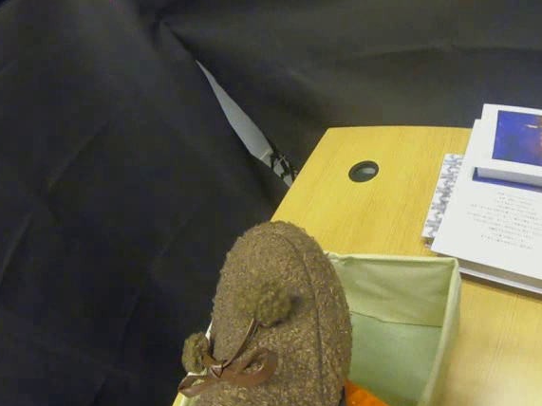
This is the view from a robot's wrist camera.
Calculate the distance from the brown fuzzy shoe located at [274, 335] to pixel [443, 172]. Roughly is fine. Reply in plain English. About 428mm, straight-line.
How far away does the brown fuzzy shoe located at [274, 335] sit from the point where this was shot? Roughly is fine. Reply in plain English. 113mm.
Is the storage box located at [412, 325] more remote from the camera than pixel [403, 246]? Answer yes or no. no
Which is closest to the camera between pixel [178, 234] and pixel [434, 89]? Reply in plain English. Pixel [434, 89], by the look of it.
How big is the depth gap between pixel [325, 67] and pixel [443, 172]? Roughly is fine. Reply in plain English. 209mm more distance.
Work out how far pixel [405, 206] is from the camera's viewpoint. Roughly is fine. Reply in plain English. Its depth is about 461mm.
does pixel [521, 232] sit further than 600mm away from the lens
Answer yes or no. no
